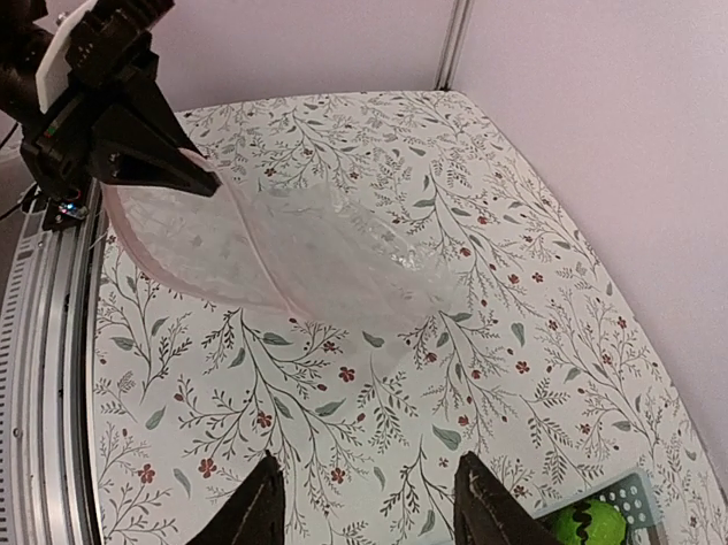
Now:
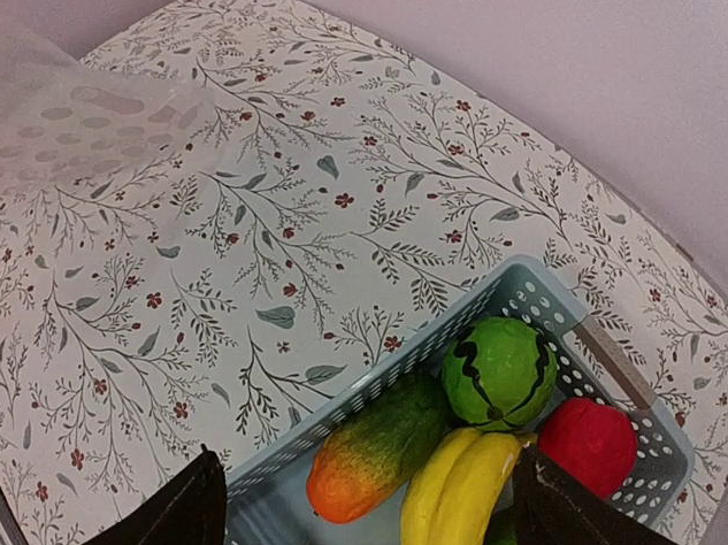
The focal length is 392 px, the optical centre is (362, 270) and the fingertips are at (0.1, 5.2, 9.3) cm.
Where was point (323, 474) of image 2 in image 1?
out of view
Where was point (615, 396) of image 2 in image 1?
out of view
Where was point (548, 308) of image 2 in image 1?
[637, 508]
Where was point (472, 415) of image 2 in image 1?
out of view
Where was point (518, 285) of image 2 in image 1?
[625, 486]
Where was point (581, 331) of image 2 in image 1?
[652, 531]
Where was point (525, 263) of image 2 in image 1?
[640, 475]
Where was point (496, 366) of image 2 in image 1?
[598, 536]
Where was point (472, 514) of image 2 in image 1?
out of view
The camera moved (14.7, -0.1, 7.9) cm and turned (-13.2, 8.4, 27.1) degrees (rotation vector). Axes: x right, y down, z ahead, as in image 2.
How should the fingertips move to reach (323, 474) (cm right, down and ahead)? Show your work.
Same point in image 1: out of view, so can't triangulate
Estimated depth ~ 22.0 cm
Right of the camera ~ -2.4 cm
Down from the camera ~ 12.6 cm
Offset = (right, down, depth) - fingertips = (-2.4, 12.6, 22.0) - (0.1, 5.2, 9.3) = (-2.5, 7.4, 12.7) cm
Is that point where the fingertips would close? no
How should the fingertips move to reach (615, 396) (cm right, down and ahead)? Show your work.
Same point in image 1: out of view, so can't triangulate
Estimated depth ~ 22.7 cm
Right of the camera ~ 17.8 cm
Down from the camera ~ 8.8 cm
Offset = (right, down, depth) - fingertips = (17.8, 8.8, 22.7) - (0.1, 5.2, 9.3) = (17.7, 3.6, 13.4) cm
Is that point where the fingertips would close? no
